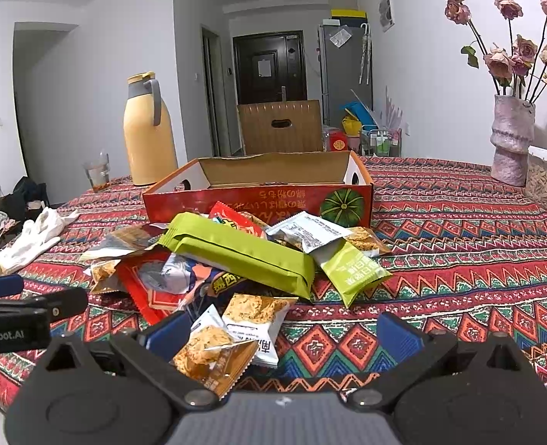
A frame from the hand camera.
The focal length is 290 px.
What distance is the open red cardboard box located at <261, 200> from the camera at in millimeters? Just the number. 370
please estimate depth for the long green packet located at <242, 255>
[millimeters] Just the number. 249
how far is the point at <200, 312> from the long green packet located at <242, 255> in real life
[millimeters] Just the number. 63
The point at <238, 383> — depth in millimeters? Just the number. 181
In this picture, how far from the camera is the point at <200, 312> in millimeters? Just the number. 238
